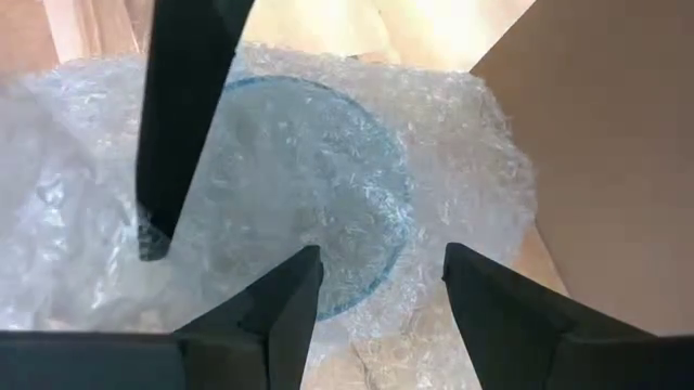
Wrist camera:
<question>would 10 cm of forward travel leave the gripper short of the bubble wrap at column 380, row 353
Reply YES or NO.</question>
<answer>NO</answer>
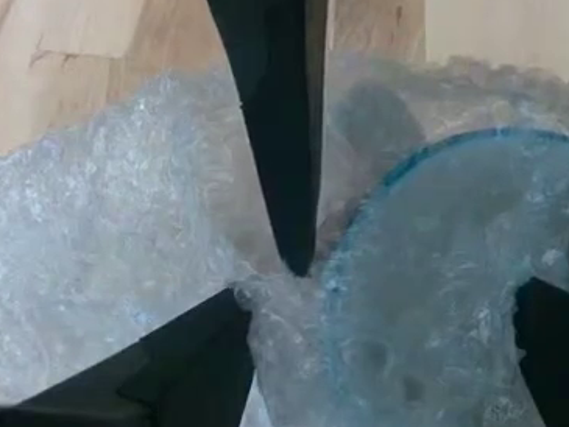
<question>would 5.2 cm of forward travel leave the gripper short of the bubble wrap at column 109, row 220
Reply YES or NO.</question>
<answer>YES</answer>
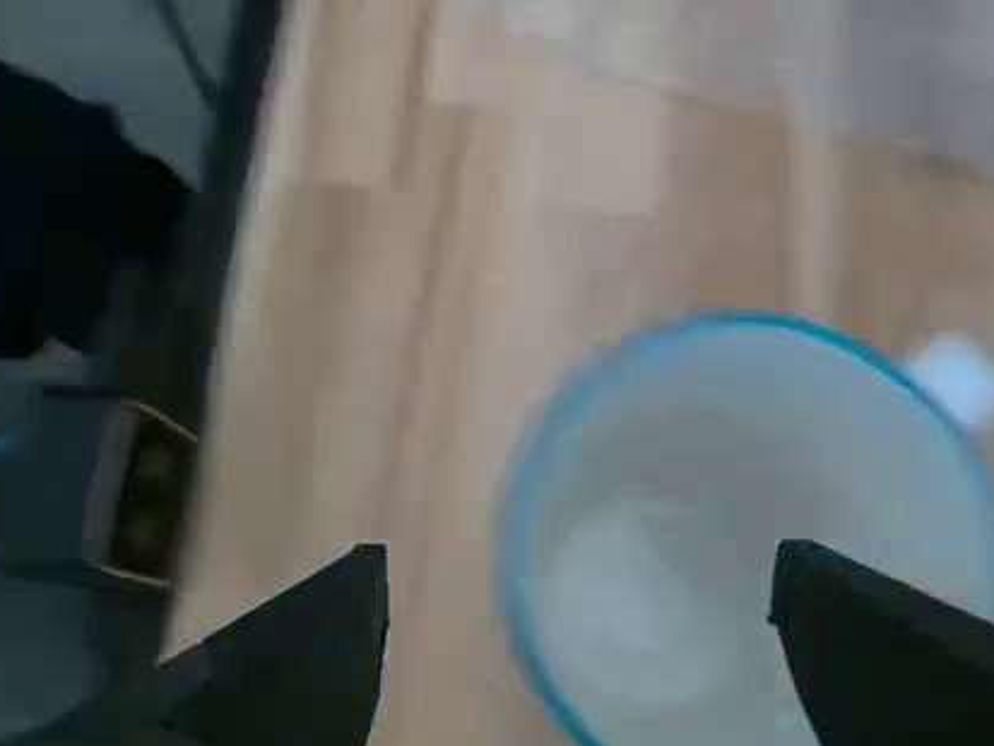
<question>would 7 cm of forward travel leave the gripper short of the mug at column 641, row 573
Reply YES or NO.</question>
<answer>YES</answer>
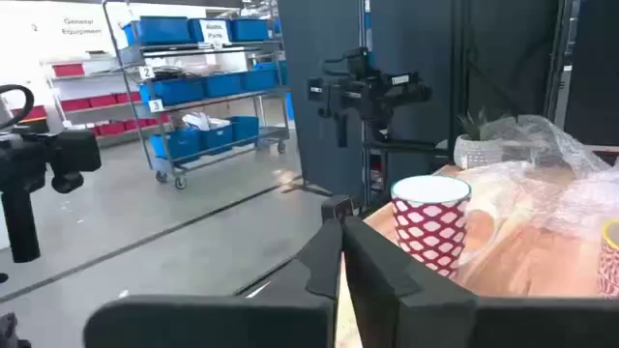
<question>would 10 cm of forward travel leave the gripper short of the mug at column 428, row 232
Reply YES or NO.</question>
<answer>YES</answer>
